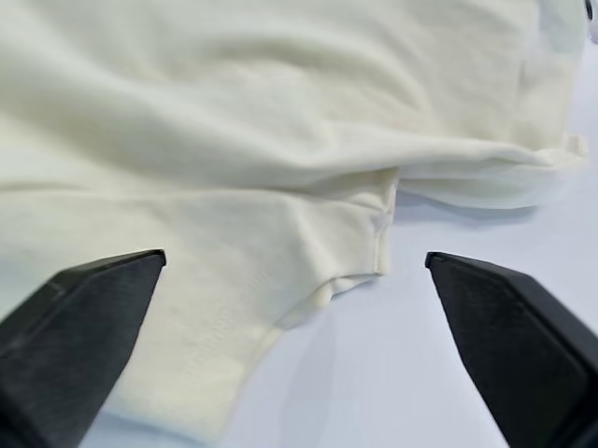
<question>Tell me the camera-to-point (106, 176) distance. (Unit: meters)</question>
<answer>0.109</answer>
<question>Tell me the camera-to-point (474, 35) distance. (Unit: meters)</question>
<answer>0.189</answer>
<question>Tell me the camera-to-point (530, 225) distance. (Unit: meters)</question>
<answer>0.209</answer>
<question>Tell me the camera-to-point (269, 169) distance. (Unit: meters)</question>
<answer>0.122</answer>
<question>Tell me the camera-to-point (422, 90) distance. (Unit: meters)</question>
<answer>0.174</answer>
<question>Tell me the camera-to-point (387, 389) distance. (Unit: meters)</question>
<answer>0.146</answer>
